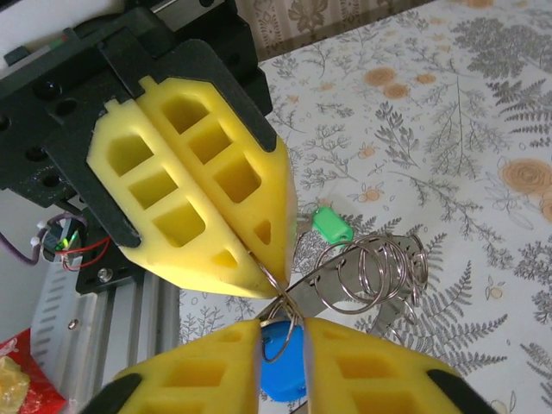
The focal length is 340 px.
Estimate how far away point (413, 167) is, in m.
0.322
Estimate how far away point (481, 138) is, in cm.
32.3
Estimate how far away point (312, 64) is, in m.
0.488
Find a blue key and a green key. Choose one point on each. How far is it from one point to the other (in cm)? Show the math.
Blue key: at (282, 377), depth ≈ 11.0 cm
Green key: at (329, 223), depth ≈ 30.1 cm
Offset across the image ≈ 6.0 cm
Depth offset = 30.1 - 11.0 = 19.1 cm
Total distance = √(offset across the image² + depth offset²) = √(6.0² + 19.1²) = 20.0 cm
